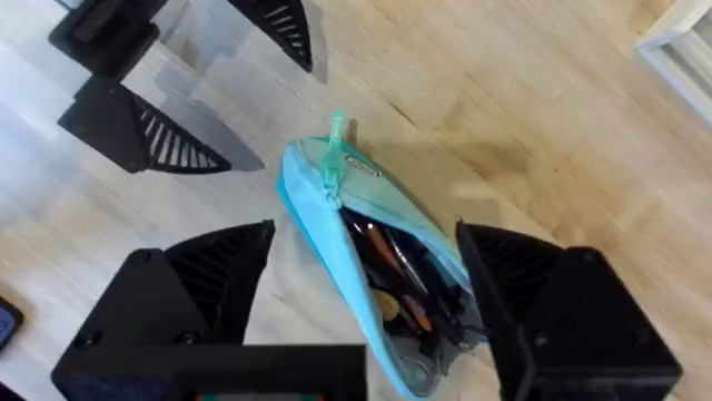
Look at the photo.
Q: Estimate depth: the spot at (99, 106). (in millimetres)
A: 249 millimeters.
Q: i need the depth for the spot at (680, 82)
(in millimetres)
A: 368 millimeters.
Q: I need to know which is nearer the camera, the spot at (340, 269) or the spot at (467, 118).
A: The spot at (340, 269).
